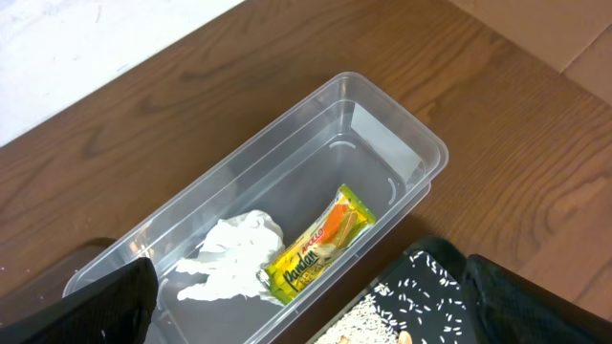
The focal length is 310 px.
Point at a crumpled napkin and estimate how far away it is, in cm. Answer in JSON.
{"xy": [234, 252], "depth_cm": 31.6}
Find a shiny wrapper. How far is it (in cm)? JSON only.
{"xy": [316, 249], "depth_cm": 32.1}
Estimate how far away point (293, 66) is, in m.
0.45
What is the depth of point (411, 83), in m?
0.42
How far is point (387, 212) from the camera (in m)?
0.32
